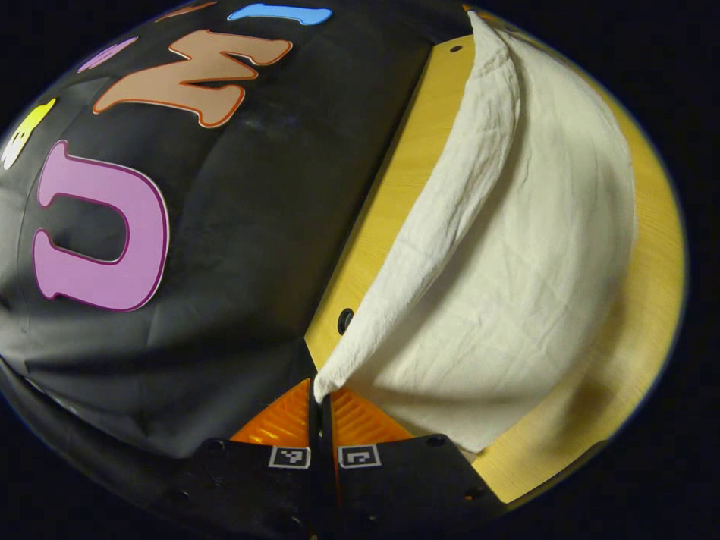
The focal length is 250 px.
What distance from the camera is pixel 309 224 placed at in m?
0.40

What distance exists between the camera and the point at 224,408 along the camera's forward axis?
356 millimetres

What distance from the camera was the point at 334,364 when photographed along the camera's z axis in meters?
0.11

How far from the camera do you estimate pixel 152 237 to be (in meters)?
0.25

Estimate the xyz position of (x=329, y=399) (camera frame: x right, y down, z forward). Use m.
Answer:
(-0.012, 0.071, 0.101)

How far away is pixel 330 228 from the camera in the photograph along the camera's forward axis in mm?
426

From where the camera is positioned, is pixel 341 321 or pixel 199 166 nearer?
pixel 199 166

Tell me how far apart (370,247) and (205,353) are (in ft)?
1.24

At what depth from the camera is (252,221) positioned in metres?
0.34

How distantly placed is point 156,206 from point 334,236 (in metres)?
0.31

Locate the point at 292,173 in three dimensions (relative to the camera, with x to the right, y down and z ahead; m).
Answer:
(-0.102, -0.176, 0.346)

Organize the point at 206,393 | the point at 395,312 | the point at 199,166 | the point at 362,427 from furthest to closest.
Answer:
the point at 206,393 → the point at 199,166 → the point at 395,312 → the point at 362,427

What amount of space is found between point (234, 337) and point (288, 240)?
0.22 m

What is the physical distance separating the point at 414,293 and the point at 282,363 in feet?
1.46

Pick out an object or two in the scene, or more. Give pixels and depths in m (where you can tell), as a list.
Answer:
- trousers (520, 247)
- wooden table (652, 247)
- booth wall (232, 225): 0.321 m

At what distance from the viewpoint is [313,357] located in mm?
488

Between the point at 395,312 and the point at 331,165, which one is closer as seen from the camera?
the point at 395,312

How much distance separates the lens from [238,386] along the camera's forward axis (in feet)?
1.26
